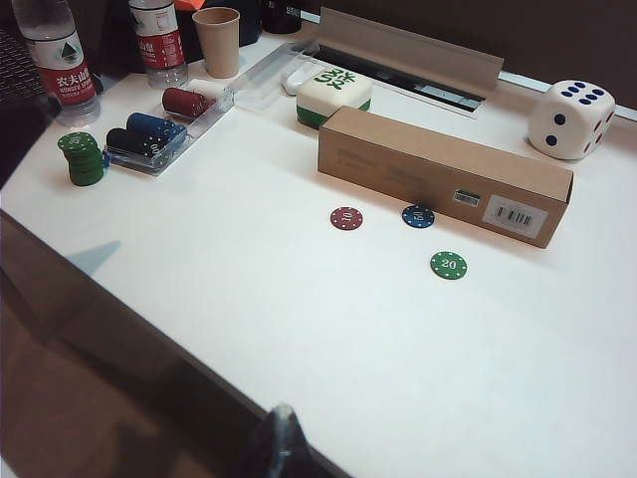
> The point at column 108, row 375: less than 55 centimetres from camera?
No
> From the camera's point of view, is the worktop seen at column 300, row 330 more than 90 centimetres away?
No
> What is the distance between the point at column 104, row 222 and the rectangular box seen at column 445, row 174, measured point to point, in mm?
395 millimetres
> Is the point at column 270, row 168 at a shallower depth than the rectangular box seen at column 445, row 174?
No
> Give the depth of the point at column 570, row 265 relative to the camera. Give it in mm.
498 millimetres
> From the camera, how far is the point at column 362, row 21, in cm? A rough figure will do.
84 centimetres
